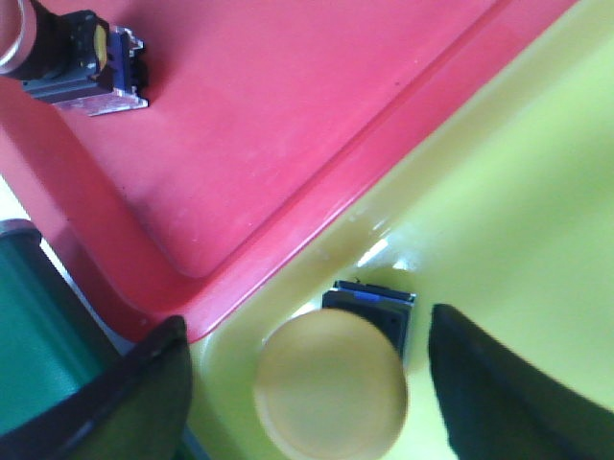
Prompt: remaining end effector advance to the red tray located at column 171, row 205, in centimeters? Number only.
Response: 10.1

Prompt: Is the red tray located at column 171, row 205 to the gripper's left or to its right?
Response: left

